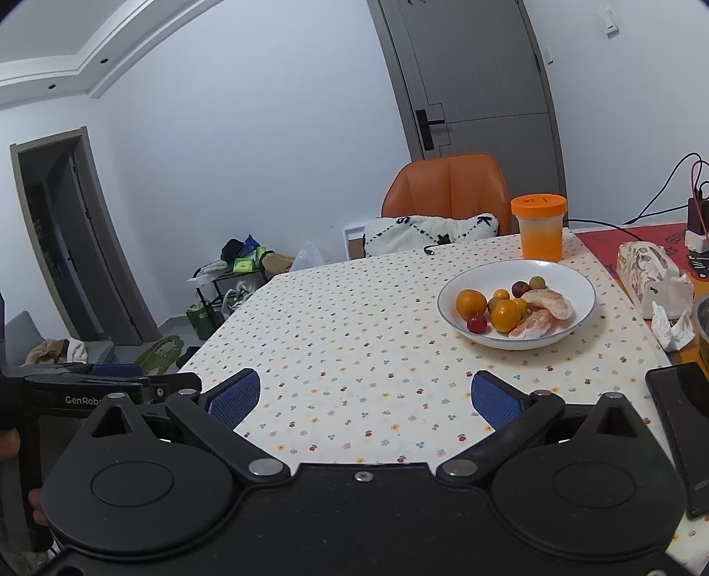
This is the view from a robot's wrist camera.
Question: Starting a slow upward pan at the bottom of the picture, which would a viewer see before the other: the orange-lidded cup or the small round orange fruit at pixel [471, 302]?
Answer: The small round orange fruit

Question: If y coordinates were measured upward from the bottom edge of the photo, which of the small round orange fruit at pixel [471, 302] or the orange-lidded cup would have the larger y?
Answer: The orange-lidded cup

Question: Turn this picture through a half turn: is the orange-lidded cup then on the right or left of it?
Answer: Left

